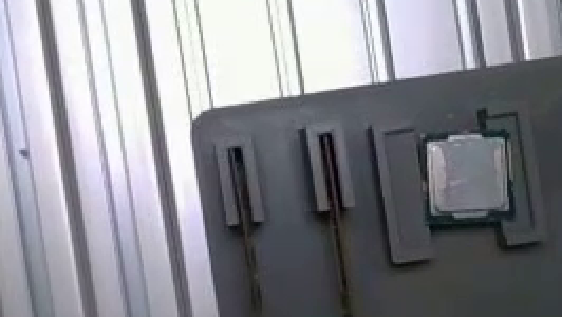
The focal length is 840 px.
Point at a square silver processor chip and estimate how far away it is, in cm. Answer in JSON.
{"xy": [470, 165], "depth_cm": 33.6}
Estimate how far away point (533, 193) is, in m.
0.34
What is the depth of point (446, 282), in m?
0.35
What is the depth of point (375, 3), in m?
0.35
